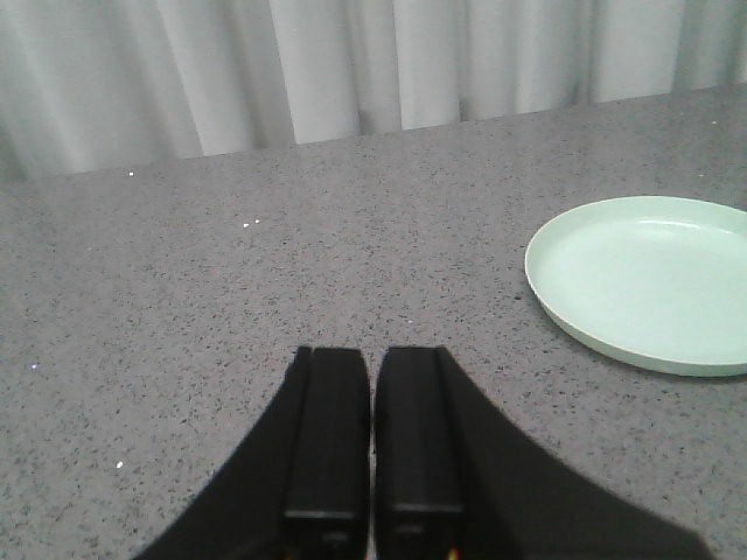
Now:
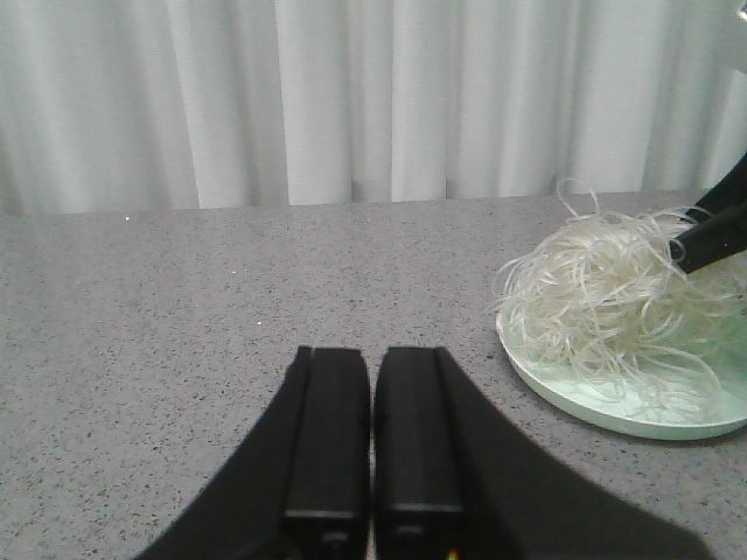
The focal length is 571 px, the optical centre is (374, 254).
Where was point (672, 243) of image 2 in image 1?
moved
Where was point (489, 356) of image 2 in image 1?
[517, 297]
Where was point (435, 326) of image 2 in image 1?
[458, 267]
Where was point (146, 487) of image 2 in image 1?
[179, 461]
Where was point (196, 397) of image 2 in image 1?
[220, 363]
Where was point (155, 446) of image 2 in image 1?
[184, 418]
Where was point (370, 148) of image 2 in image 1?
[376, 74]
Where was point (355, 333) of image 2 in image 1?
[375, 282]
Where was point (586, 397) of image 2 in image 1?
[623, 338]
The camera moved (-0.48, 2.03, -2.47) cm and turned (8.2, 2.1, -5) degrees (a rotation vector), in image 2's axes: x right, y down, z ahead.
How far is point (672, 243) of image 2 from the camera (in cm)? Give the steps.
Same point in image 1: it moved, so can't triangulate
Depth ≈ 34.2 cm
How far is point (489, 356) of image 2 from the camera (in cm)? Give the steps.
Same point in image 1: (517, 297)
Lens distortion: small
Without the rotation = (517, 297) rotated by (-8.2, -2.1, 5) degrees = (490, 392)
Disparity in y = 392 − 356 = 36 px
Pixels from centre = 392 − 254 = 138 px
Depth = (focal length × move down − pixels from centre × move ahead) / disparity = (571 × 2.03 − 138 × (-2.47)) / 36 = (1159.13 − (-340.86)) / 36 = 1499.99 / 36 = 41.7 cm
